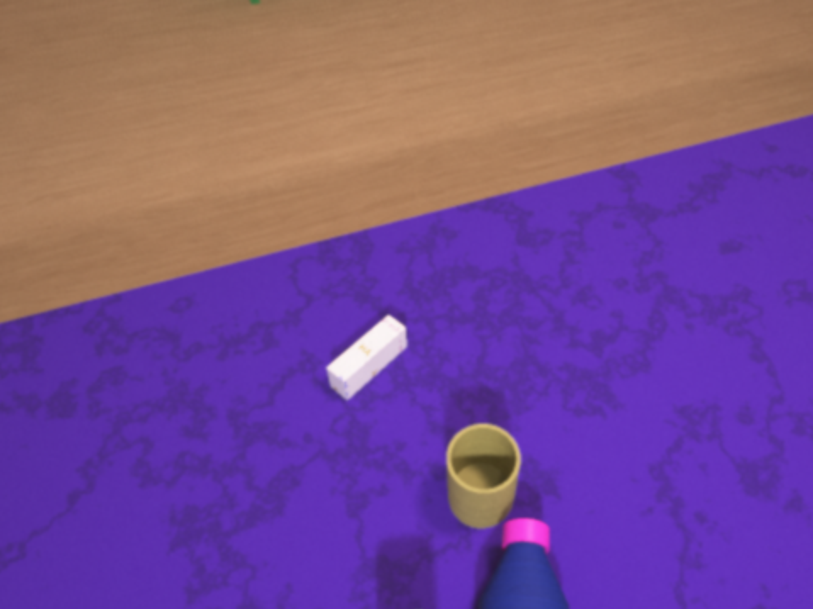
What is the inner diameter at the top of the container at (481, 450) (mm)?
43
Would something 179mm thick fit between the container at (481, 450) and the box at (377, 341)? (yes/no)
No.
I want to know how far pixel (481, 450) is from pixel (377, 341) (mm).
122
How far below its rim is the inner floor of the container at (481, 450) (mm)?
52
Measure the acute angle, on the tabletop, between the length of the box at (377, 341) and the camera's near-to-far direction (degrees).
47
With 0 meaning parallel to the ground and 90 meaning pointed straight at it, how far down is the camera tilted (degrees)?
52
